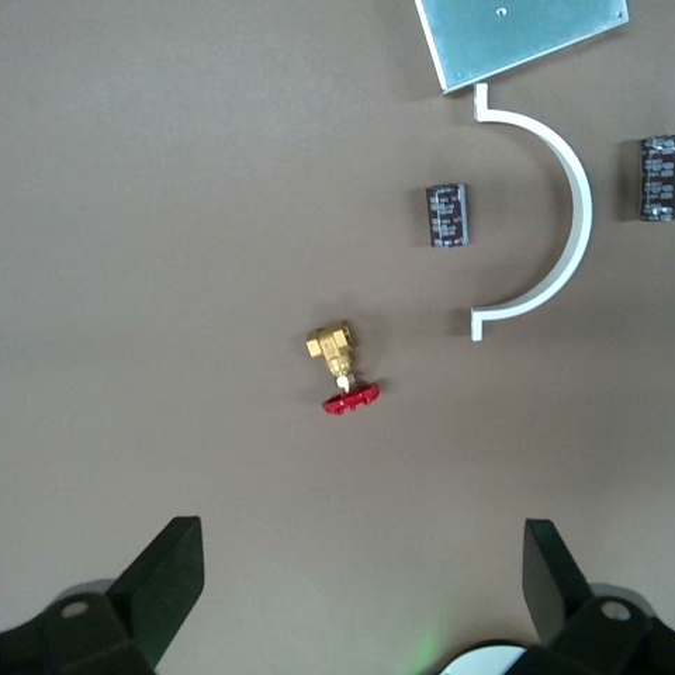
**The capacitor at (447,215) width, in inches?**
1.2 in

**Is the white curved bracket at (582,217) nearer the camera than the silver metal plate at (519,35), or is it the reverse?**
the silver metal plate

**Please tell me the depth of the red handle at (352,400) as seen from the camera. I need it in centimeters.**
46.5 cm

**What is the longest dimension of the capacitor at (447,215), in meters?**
0.047 m

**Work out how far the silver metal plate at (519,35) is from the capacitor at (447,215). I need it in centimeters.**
12.9 cm

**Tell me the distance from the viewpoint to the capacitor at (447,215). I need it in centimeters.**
41.8 cm

